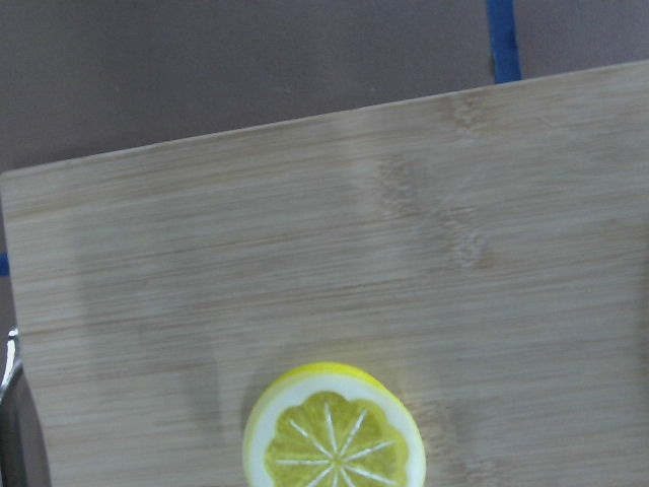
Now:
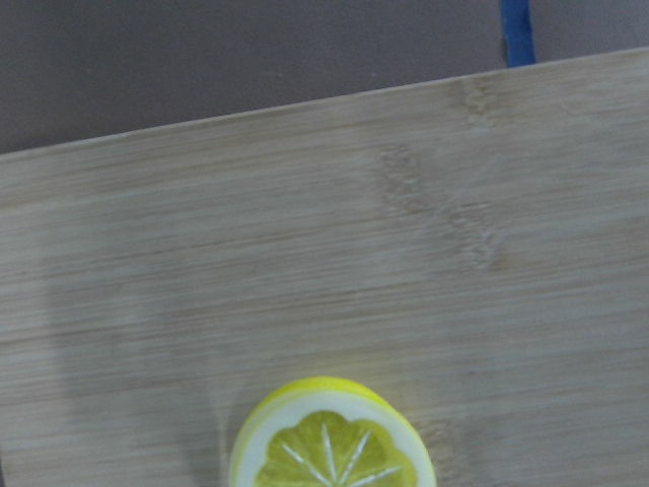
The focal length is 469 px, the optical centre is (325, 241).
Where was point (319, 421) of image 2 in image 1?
[322, 400]
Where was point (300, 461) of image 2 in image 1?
[305, 435]
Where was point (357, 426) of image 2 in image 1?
[355, 405]
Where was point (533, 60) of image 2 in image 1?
[519, 75]
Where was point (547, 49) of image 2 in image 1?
[531, 65]
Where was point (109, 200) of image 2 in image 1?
[136, 205]
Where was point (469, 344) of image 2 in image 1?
[457, 334]
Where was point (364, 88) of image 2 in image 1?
[364, 102]
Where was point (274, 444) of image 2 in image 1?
[282, 421]
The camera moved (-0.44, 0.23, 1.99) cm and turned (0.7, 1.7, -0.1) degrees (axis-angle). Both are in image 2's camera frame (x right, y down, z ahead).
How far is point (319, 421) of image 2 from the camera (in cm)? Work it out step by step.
In image 1: (322, 400)
Lens distortion: small
With the camera's turn undone = (322, 400) rotated by (-0.7, -1.7, 0.1) degrees = (308, 407)
Disparity in y = 407 - 421 = -14 px
Pixels from centre = 407 - 241 = 166 px
Depth = (focal length * move down - pixels from centre * move ahead) / disparity = (469 * 0.23 - 166 * 1.99) / (-14) = (107.87 - 330.34) / (-14) = -222.47 / (-14) = 15.9 cm
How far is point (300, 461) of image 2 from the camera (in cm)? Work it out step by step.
In image 1: (305, 435)
Lens distortion: small
With the camera's turn undone = (305, 435) rotated by (-0.7, -1.7, 0.1) degrees = (291, 442)
Disparity in y = 442 - 461 = -19 px
Pixels from centre = 442 - 241 = 201 px
Depth = (focal length * move down - pixels from centre * move ahead) / disparity = (469 * 0.23 - 201 * 1.99) / (-19) = (107.87 - 399.99) / (-19) = -292.12 / (-19) = 15.4 cm
